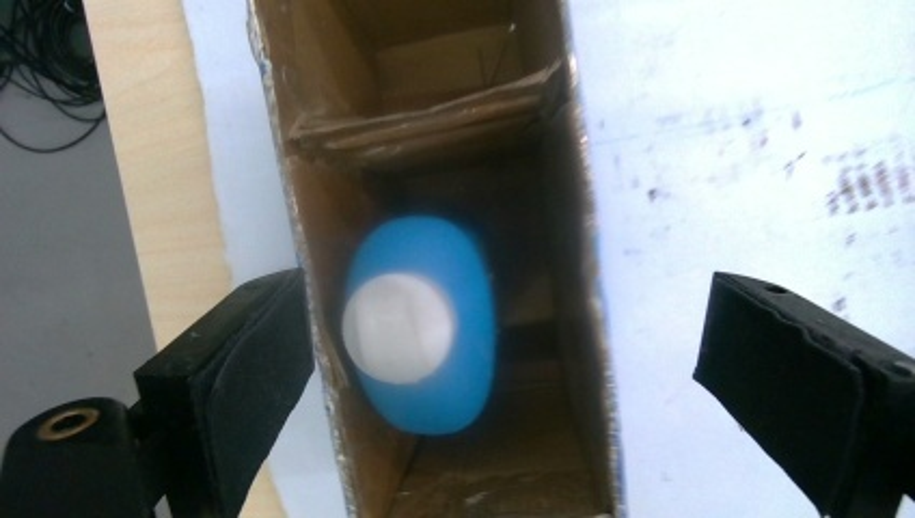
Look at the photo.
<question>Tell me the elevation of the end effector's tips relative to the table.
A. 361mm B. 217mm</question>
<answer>B</answer>
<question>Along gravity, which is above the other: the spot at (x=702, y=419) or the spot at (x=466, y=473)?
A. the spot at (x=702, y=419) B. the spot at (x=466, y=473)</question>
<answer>B</answer>
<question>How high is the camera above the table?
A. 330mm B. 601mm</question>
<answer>A</answer>
